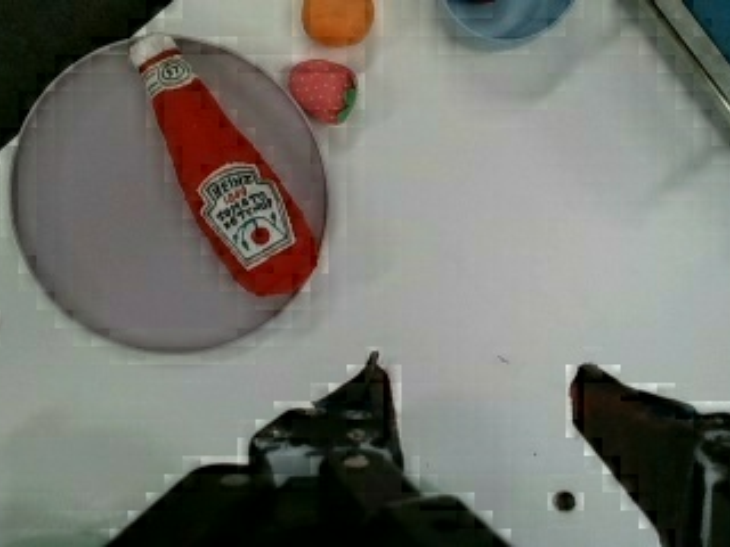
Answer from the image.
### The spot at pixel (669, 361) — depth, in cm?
Roughly 60.4 centimetres

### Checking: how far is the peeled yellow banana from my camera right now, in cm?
I don't see any peeled yellow banana in this image.

